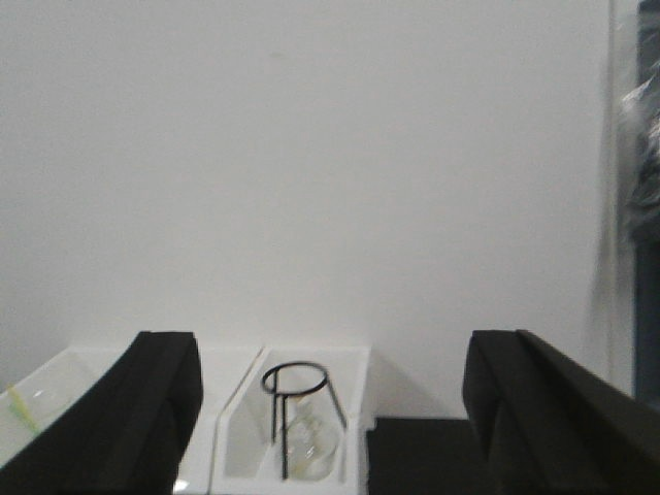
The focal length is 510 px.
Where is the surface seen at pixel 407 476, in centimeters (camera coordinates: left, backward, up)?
(-9.6, -62.7, -30.0)

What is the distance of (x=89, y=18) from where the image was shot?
685 mm

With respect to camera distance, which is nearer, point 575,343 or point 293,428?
point 293,428

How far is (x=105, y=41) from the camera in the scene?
2.263 feet

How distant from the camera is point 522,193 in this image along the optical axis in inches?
25.79

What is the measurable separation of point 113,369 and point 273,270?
0.64 meters

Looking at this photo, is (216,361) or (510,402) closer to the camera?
(510,402)

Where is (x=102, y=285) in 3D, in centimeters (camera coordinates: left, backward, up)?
(34.4, -78.1, -8.3)

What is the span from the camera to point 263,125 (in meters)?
0.69

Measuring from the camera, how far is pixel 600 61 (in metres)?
0.61

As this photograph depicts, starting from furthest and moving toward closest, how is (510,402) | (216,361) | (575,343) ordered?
(216,361) > (575,343) > (510,402)

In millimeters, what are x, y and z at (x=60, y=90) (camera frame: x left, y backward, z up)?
(374, -716, 196)

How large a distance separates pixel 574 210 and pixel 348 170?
0.29 metres

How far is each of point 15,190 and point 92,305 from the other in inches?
8.04

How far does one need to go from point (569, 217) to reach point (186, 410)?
0.65m

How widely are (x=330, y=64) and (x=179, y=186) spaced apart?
0.883 ft

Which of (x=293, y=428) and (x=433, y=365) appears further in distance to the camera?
(x=433, y=365)

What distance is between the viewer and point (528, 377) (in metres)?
0.10

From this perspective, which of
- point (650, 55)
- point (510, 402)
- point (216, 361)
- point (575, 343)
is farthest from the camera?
point (216, 361)

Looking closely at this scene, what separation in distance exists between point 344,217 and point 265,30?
26.3 cm

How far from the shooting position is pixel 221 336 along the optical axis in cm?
77.2

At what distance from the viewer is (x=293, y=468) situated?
60.2 centimetres

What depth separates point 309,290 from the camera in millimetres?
731
